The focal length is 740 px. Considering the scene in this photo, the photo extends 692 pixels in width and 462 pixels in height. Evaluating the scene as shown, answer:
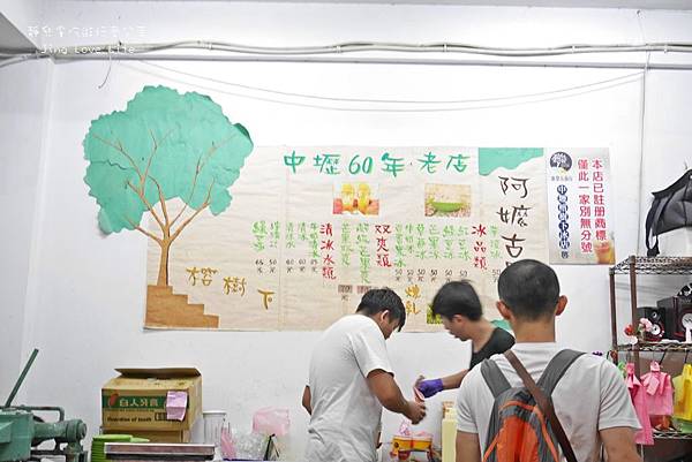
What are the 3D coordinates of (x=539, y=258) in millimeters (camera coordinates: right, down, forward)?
(1112, 159, 4230)

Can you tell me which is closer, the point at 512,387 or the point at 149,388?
the point at 512,387

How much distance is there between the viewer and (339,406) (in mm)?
3199

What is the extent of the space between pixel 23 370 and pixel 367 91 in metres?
2.46

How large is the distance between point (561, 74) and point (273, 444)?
2731 mm

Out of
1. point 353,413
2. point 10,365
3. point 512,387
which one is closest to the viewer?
point 512,387

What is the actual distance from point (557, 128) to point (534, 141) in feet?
0.54

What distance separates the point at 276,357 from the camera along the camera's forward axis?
4.10 meters

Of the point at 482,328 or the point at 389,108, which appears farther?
the point at 389,108

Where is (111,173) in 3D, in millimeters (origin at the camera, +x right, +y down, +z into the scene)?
(-1353, -332, 4238)

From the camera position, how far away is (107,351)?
13.4 feet

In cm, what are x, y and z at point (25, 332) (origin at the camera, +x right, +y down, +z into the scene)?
(-175, 55, 402)

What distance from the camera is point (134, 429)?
11.6 feet

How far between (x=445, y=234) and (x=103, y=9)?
245 cm

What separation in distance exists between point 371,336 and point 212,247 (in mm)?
1328

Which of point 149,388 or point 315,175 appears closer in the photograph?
point 149,388

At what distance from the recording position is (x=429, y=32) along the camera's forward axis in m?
4.46

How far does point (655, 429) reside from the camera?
12.2ft

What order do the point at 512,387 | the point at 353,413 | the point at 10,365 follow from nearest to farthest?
the point at 512,387, the point at 353,413, the point at 10,365

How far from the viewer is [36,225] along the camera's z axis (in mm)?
4152

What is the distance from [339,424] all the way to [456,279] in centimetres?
134

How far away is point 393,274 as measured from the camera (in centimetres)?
419

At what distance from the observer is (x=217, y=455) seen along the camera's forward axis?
368 cm
